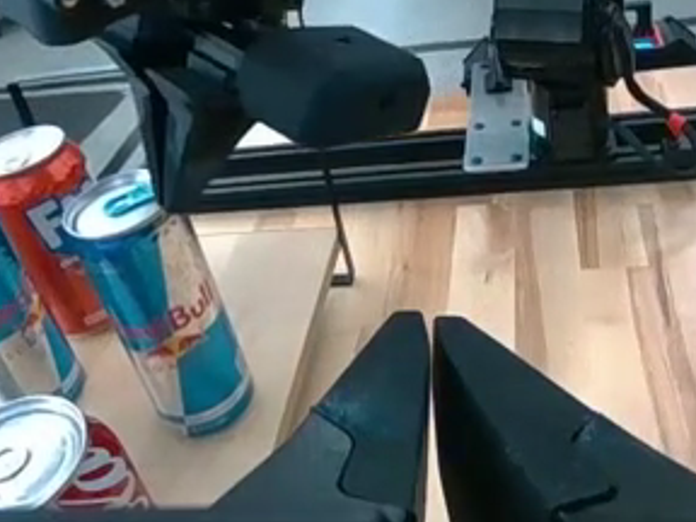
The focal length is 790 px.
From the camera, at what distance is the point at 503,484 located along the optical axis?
7.1 cm

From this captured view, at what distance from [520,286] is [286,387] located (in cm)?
18.1

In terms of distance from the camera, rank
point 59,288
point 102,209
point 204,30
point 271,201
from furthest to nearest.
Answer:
point 271,201
point 59,288
point 102,209
point 204,30

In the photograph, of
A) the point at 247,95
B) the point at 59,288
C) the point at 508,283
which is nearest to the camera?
the point at 247,95

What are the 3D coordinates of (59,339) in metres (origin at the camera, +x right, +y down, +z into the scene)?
(-0.161, 0.043, 0.440)

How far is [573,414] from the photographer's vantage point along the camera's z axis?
75mm

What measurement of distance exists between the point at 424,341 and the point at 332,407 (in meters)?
0.022

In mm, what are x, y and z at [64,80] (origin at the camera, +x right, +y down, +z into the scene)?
(-1200, -765, 3276)

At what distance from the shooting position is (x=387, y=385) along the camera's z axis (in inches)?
3.21

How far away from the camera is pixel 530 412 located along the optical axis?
7.6cm

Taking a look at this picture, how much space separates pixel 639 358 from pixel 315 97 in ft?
0.992

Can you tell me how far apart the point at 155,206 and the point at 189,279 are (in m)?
0.041

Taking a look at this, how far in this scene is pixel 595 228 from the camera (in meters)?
0.554

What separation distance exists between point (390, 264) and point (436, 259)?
0.033 meters

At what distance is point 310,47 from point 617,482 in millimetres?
206

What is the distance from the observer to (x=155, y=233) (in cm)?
34.5

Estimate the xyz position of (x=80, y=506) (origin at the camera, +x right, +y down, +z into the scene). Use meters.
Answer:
(-0.083, 0.076, 0.250)

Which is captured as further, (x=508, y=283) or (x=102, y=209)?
(x=508, y=283)

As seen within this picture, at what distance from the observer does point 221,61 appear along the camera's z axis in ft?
0.924

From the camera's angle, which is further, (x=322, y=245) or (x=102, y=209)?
(x=322, y=245)

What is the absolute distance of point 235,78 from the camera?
280 mm

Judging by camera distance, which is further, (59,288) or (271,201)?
(271,201)

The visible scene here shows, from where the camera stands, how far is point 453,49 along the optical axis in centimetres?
284.2
